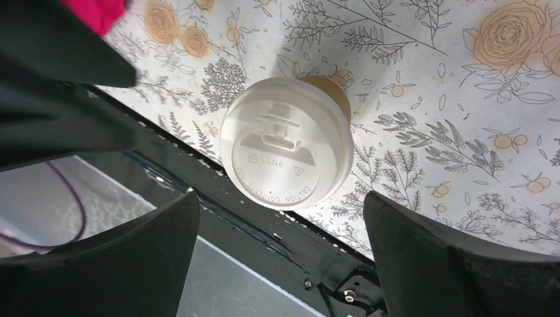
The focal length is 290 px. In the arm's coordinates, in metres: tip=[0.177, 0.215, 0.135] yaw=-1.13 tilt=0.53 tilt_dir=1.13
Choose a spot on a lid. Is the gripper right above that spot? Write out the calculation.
Lid: pixel (286, 145)
Where the gripper would land: (299, 168)
Offset right in the picture ≈ -0.008 m
Offset up in the picture ≈ 0.014 m
Picture right, in the arm's axes = (cos(yaw), sin(yaw)) = (cos(-1.13), sin(-1.13)) = (0.427, -0.904)
Picture up, in the arm's axes = (-sin(yaw), cos(yaw)) = (0.904, 0.427)
Move = offset right · picture right + offset up · picture up = -0.008 · (0.427, -0.904) + 0.014 · (0.904, 0.427) = (0.009, 0.013) m
Target = tip + move = (0.177, 0.215) + (0.009, 0.013) = (0.186, 0.228) m
Distance to move = √(0.009² + 0.013²) = 0.016 m
Lined up (within 0.02 m)? 0.016 < 0.02, so yes
